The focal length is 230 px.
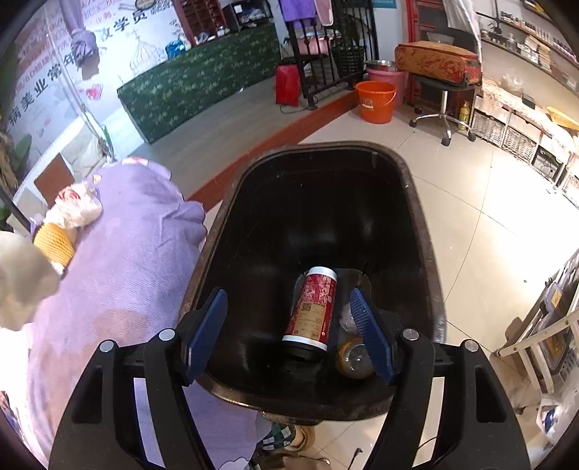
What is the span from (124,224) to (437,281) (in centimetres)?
30.6

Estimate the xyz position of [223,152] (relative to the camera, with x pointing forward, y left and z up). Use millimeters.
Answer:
(1296, 412, 510)

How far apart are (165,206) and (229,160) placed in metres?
1.083

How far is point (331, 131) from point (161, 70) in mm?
1801

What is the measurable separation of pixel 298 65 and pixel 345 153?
1.286 metres

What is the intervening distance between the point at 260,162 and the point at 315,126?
1.340m

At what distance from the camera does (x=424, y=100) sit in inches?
53.46

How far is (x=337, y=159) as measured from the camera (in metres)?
0.288

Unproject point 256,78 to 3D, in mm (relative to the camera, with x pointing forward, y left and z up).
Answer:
(2199, 396, 1869)

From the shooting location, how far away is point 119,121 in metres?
1.788

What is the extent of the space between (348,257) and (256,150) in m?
1.016

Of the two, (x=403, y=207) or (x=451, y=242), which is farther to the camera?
(x=451, y=242)

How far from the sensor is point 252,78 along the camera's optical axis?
216.7 centimetres

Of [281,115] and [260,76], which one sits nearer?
[281,115]

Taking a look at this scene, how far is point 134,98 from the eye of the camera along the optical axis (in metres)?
1.495

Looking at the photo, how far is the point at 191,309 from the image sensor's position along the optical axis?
0.173m

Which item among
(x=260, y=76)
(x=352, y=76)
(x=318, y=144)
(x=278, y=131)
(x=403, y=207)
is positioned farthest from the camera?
(x=260, y=76)

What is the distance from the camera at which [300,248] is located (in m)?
0.439

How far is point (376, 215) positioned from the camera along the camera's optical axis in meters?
0.313

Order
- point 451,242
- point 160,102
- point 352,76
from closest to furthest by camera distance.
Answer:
point 451,242
point 352,76
point 160,102

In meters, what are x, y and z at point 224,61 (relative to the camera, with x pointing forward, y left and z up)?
(1.844, 0.718, 1.893)

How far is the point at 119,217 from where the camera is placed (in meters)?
0.214

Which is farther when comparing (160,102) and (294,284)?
(160,102)
